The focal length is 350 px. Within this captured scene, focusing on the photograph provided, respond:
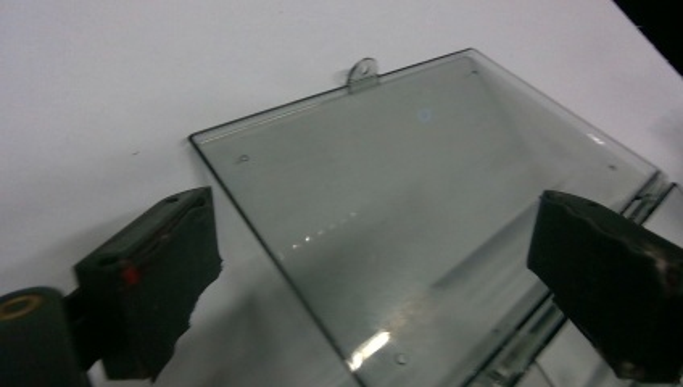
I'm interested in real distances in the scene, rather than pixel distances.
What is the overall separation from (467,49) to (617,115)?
0.453ft

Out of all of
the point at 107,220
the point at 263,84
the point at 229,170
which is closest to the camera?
the point at 107,220

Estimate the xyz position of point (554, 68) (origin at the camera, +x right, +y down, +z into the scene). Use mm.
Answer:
(160, -94, 261)

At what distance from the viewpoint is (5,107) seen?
12.1 cm

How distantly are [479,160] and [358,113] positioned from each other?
73 millimetres

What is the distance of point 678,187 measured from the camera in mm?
255

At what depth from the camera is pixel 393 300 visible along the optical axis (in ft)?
0.467

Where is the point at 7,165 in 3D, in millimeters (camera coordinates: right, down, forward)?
(-110, -9, 115)

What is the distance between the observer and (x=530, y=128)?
220 millimetres

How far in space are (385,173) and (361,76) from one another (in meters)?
0.058

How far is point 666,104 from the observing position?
0.303 meters

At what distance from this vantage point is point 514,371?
0.480 feet

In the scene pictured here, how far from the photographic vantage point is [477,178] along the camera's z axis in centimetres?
18.6

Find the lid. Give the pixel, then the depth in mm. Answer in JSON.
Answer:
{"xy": [419, 152], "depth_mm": 179}

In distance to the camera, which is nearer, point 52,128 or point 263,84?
point 52,128

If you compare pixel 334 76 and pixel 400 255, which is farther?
pixel 334 76

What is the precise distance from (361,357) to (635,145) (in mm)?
265

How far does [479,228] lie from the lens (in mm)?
173
